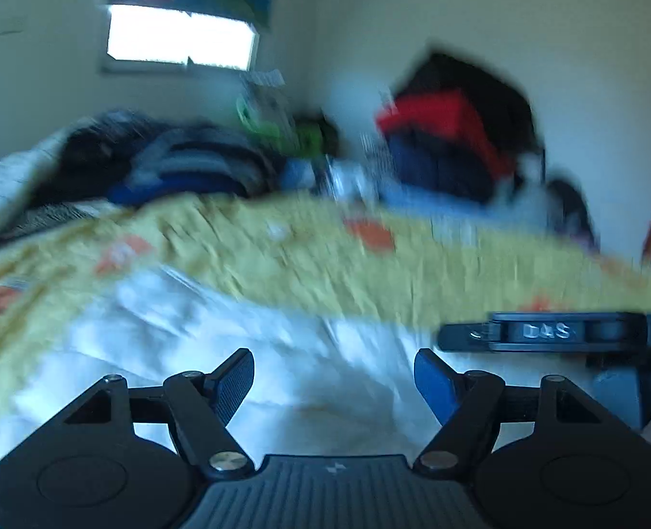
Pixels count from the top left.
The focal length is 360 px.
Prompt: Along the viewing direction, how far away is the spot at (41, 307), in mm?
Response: 305 mm.

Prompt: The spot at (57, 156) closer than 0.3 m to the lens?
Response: No.

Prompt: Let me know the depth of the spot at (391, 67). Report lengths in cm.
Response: 219.6 cm.

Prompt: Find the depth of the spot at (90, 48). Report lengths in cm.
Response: 130.1 cm.

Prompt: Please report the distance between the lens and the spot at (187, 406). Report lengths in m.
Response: 0.079 m.

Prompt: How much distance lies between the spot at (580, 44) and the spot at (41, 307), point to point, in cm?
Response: 251.3 cm.

